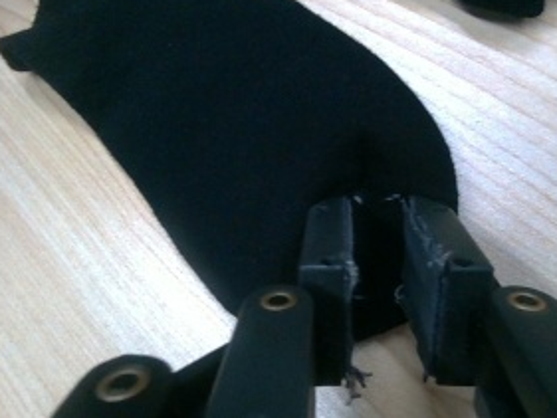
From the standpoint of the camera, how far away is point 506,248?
10.1 centimetres

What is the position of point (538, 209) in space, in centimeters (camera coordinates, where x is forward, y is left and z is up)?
(10.2, -6.6, 0.0)

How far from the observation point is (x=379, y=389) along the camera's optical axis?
10.0 centimetres

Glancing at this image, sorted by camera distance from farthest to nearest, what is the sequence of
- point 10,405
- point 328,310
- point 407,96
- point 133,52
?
1. point 133,52
2. point 10,405
3. point 407,96
4. point 328,310

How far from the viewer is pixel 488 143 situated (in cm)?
11.2

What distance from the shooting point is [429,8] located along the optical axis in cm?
13.4

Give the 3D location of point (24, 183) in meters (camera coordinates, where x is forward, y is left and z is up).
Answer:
(0.164, 0.088, 0.009)

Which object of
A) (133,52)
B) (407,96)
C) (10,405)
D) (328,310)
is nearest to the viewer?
(328,310)

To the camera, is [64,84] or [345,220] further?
[64,84]

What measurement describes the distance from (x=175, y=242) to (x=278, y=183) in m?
0.04

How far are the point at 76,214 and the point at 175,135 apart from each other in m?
0.04

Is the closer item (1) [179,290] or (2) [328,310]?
(2) [328,310]

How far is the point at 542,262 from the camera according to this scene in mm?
97

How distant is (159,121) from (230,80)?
2.7cm

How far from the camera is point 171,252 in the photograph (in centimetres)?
12.9

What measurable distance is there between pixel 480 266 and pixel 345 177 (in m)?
0.04

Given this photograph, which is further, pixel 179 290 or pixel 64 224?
pixel 64 224

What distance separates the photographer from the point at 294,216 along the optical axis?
10.1 cm

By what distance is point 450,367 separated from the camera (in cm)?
7.3

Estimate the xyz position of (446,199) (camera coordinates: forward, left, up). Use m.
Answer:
(0.097, -0.039, 0.002)

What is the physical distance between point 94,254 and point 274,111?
72 mm

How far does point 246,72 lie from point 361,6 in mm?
46

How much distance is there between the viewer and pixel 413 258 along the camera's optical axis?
83mm
